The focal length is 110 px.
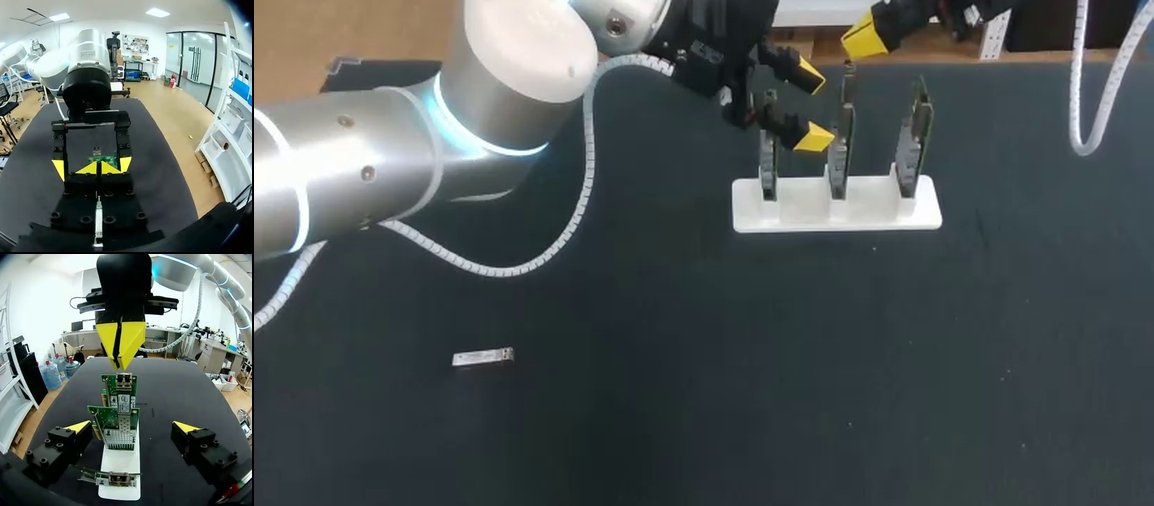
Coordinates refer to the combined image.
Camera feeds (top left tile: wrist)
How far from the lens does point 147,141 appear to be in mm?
437

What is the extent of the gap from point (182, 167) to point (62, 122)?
1.38m

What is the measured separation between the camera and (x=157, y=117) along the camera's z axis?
6.408ft

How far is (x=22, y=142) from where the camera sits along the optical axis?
333 mm

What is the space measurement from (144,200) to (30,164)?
15.75 inches

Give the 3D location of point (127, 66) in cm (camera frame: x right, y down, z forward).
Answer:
(14.5, -209.7, 358.3)

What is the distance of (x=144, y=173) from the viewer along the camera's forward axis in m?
0.32

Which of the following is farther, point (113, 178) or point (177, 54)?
point (177, 54)

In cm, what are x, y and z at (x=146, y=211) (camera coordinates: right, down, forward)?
(6.7, 22.3, 22.5)

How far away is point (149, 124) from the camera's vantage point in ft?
1.74

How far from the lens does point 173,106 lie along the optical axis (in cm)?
234.4

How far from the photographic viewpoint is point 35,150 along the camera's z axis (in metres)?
0.33

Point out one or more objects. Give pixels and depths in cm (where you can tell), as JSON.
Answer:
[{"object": "black table", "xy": [31, 163], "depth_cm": 27.6}, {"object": "green network card", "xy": [102, 157]}]

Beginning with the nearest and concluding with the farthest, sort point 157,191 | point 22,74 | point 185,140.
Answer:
point 157,191
point 185,140
point 22,74

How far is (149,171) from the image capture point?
0.33 metres

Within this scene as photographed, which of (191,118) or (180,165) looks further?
(191,118)

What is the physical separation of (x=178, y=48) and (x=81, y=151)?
4.59 m

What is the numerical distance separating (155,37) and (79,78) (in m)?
4.65
